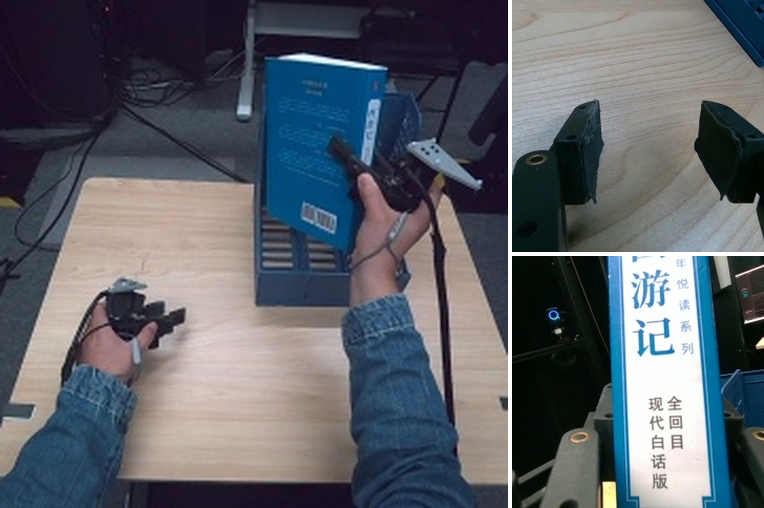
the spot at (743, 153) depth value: 7 centimeters
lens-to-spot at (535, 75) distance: 11 centimeters
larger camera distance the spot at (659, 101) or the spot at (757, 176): The spot at (659, 101)
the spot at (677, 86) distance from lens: 15 centimeters
